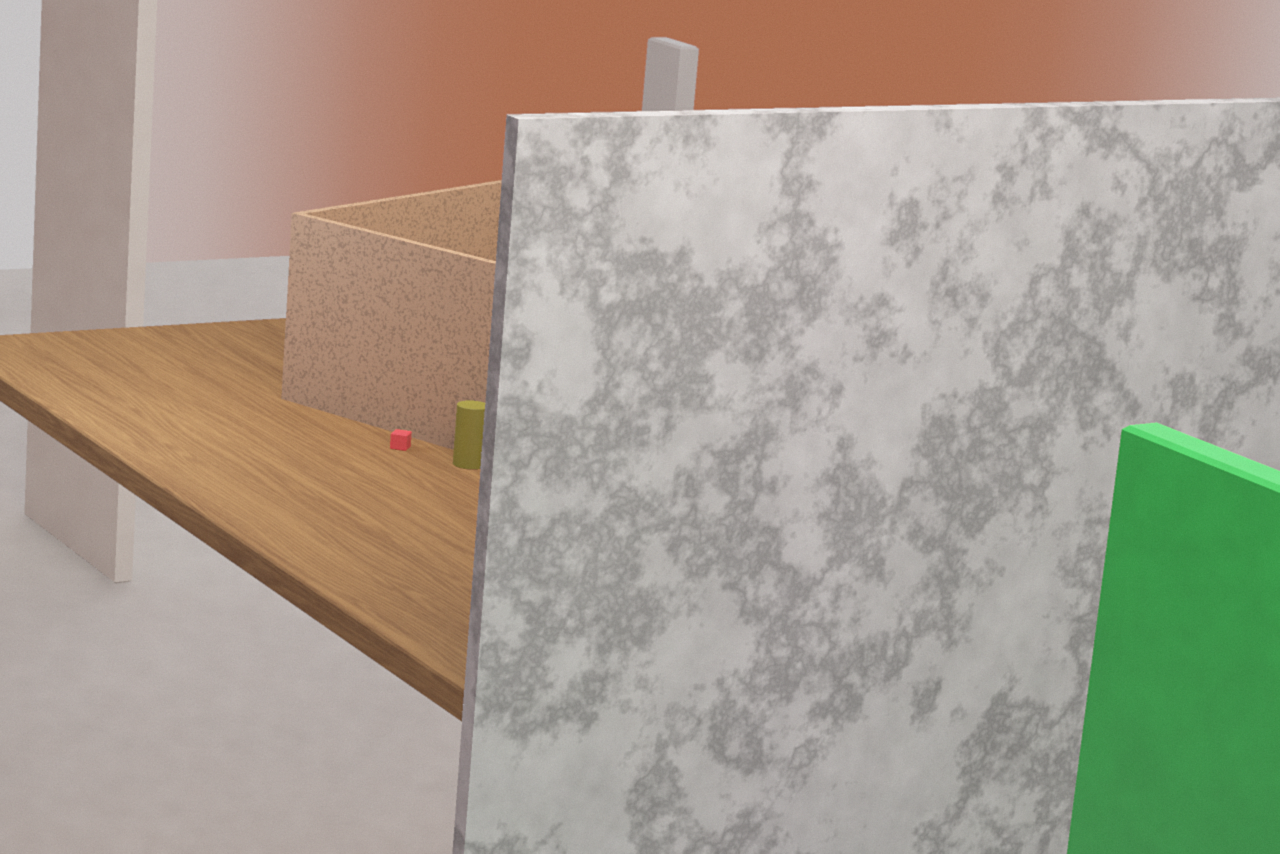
Query: Relative to the camera, is the surface at (688, 211) farther off than the cylinder at (468, 434)? True or false?
Result: False
Query: Which is at a greater distance from the camera, the surface at (501, 662) or the block at (400, 440)?
Result: block at (400, 440)
Query: Not the pixel distance, the real one: how far is the cylinder at (468, 434) from the block at (400, 440)? [metres] Just the number.
Result: 0.10
Query: For the log: distance between the surface at (291, 332) and the surface at (824, 446)? [metres] Just the number.
Result: 0.96
